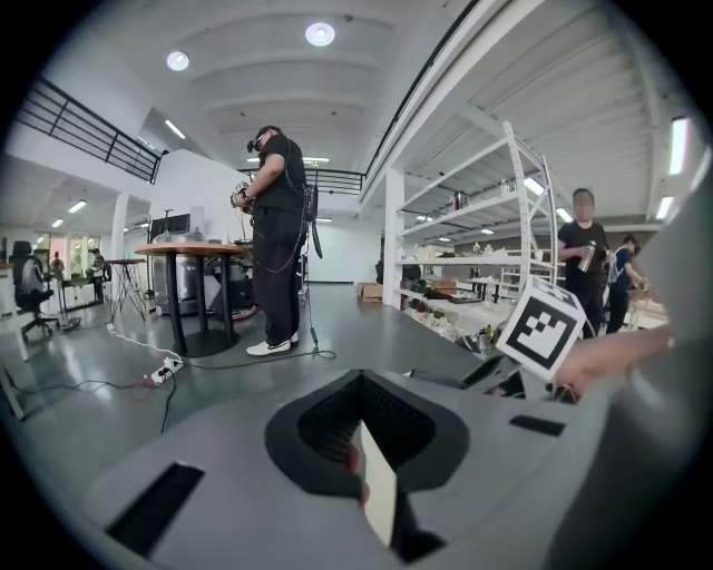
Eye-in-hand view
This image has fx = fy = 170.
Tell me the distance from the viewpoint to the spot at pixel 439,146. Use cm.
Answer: About 200 cm.
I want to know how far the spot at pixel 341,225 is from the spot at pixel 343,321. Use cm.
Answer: About 460 cm.
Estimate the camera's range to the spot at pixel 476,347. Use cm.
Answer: About 134 cm.
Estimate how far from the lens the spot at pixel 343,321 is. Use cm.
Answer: About 189 cm.
